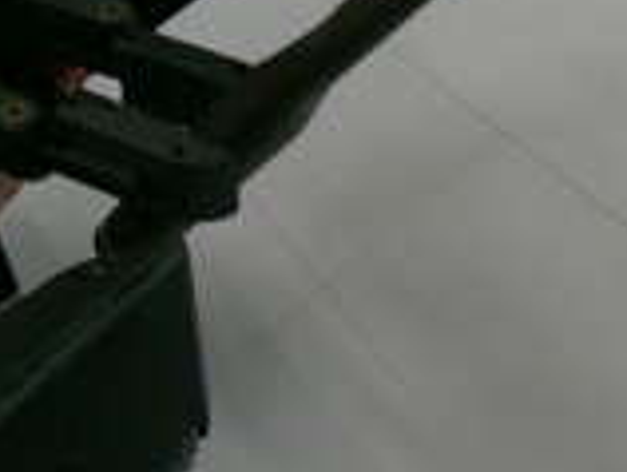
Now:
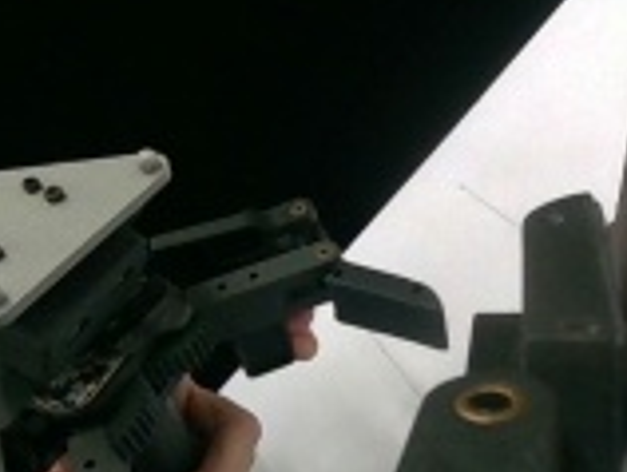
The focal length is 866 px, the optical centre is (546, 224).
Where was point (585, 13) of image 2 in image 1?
out of view
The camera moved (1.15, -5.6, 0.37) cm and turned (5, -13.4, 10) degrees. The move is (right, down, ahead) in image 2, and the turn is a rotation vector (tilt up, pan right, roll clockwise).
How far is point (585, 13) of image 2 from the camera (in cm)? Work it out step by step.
Same point in image 1: out of view, so can't triangulate
Estimated depth: about 52.4 cm
